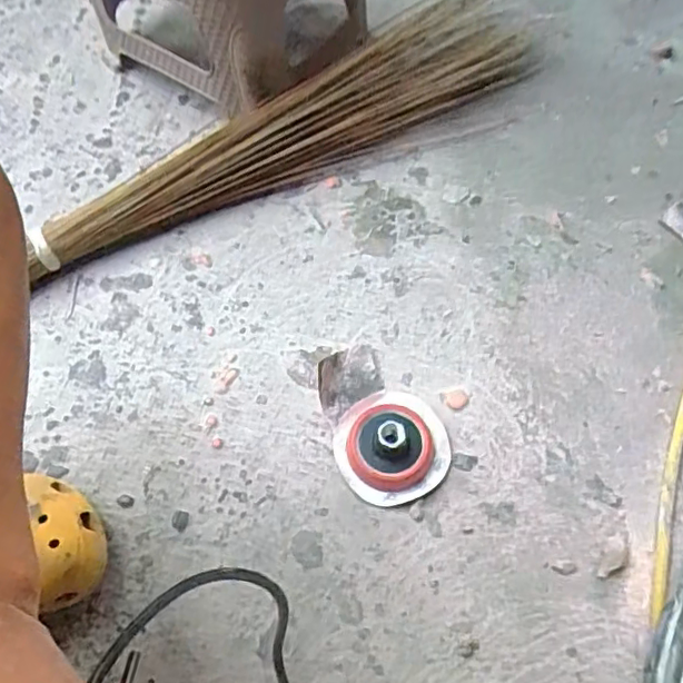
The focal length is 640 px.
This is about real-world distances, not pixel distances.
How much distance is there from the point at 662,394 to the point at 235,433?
36.6 centimetres

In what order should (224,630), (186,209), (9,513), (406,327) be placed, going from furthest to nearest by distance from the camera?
(186,209)
(406,327)
(224,630)
(9,513)

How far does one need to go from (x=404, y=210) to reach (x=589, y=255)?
0.187 metres

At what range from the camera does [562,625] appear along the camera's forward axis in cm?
46.5

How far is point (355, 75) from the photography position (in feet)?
2.143

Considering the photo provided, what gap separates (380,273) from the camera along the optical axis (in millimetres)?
613

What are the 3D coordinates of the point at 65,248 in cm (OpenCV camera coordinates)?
(-26.0, -8.7, 60.1)

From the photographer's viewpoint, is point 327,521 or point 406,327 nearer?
point 327,521

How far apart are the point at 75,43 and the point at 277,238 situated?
0.368 m

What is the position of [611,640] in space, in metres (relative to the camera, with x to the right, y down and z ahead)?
(0.194, 0.215, 0.459)

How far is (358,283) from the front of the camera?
604 millimetres

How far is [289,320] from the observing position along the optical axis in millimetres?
589

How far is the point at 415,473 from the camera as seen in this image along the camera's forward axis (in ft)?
1.671

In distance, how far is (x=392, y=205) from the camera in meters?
0.649

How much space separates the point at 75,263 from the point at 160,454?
0.210 m

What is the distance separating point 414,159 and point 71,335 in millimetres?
390

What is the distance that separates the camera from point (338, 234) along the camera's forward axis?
0.631m

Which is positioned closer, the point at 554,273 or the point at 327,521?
the point at 327,521

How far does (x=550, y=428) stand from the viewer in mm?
534

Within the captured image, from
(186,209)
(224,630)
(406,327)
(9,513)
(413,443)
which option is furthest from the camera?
(186,209)

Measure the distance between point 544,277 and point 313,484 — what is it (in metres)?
0.296

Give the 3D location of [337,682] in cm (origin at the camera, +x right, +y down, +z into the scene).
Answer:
(-0.3, 24.1, 45.2)

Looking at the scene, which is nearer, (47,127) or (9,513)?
(9,513)
